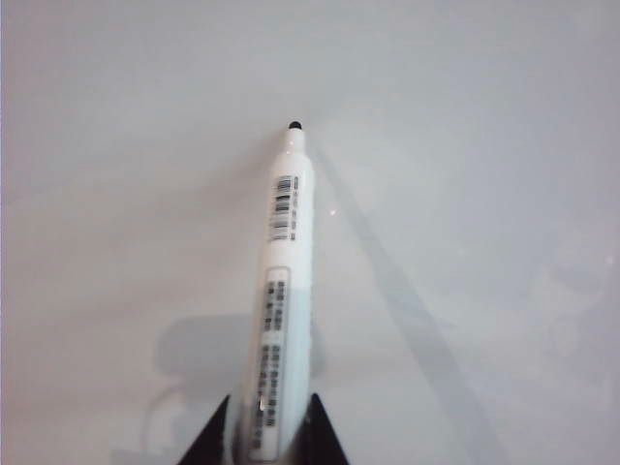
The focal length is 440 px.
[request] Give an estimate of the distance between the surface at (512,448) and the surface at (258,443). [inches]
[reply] 5.6 inches
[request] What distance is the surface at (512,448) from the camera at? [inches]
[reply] 7.0 inches
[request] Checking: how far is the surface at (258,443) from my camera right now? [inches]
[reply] 3.1 inches
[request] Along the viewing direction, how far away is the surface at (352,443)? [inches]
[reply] 7.9 inches
